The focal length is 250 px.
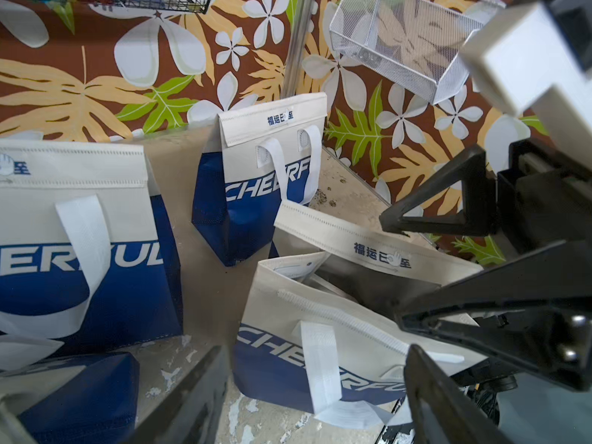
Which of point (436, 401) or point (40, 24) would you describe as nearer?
point (436, 401)

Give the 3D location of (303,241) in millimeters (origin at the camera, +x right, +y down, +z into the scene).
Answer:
(6, 14, 198)

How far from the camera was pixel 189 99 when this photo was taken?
664 mm

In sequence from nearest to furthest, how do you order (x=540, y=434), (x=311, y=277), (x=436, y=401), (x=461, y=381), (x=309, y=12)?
(x=436, y=401) → (x=311, y=277) → (x=461, y=381) → (x=540, y=434) → (x=309, y=12)

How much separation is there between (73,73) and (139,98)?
11.3 cm

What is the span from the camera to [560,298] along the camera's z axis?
8.2cm

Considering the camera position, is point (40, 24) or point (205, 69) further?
point (205, 69)

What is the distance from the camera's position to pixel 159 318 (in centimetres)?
32.6

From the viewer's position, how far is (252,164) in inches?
13.30

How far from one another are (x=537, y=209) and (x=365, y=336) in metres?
0.122

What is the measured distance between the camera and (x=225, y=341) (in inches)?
15.48

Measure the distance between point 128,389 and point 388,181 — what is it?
0.685 m

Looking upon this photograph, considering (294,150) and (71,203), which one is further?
(294,150)

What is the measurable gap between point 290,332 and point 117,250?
17.9 cm

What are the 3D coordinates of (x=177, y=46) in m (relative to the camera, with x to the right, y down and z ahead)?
(-0.254, -0.357, 0.567)

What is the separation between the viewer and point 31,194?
0.210 meters

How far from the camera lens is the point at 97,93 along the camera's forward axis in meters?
0.532

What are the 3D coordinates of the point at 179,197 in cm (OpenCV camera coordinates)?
(-23.1, -4.6, 53.1)

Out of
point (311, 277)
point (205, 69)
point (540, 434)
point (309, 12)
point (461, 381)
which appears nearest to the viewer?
point (311, 277)

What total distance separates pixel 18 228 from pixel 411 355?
300 mm

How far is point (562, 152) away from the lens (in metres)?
0.121

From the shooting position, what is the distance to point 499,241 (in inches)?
6.65

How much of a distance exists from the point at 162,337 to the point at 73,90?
46.4 cm
